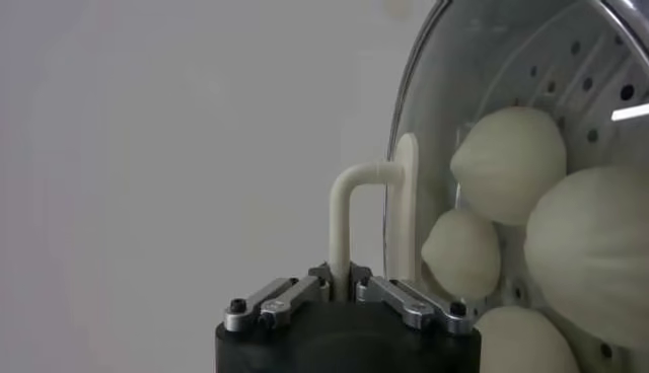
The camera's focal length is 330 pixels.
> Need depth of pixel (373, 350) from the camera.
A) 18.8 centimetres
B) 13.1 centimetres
B
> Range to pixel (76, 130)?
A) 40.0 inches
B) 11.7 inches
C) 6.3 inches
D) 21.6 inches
D
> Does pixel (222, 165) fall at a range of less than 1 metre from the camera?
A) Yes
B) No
A
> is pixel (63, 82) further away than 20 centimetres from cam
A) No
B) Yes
B
